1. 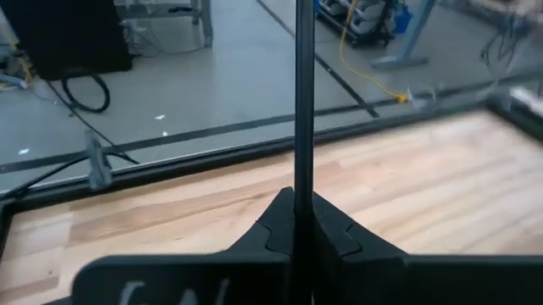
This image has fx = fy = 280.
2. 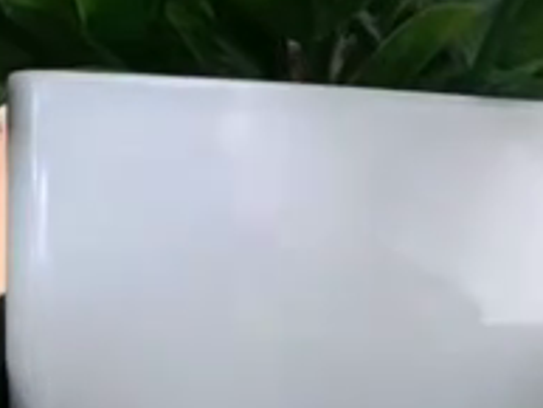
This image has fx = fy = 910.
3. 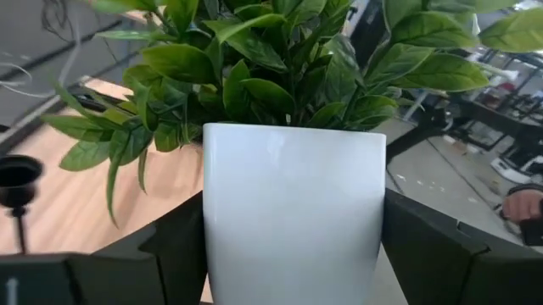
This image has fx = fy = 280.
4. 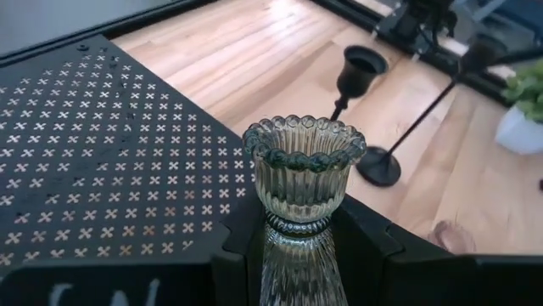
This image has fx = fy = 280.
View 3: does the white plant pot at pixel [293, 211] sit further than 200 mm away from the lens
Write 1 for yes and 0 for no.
0
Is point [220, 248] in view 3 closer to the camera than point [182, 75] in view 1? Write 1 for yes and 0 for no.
1
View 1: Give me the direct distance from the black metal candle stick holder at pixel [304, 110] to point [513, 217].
470 mm
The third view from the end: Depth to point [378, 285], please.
79 mm
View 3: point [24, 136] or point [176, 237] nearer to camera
Point [176, 237]
